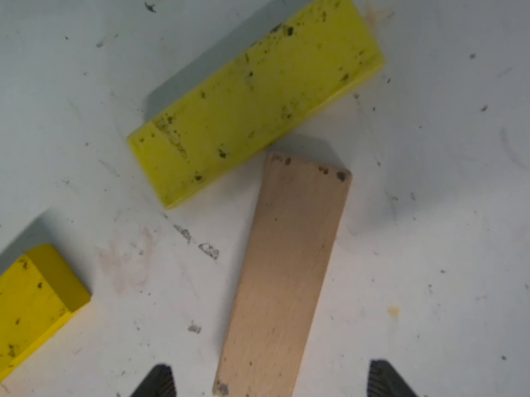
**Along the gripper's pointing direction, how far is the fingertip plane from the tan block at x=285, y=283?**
Around 1.3 inches forward.

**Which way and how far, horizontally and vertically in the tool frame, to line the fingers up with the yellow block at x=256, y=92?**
It's 0.1 inches left and 2.4 inches up in the gripper's frame.

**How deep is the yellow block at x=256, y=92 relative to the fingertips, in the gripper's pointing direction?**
Something like 2.3 inches.

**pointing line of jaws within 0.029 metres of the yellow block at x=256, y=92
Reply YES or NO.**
NO

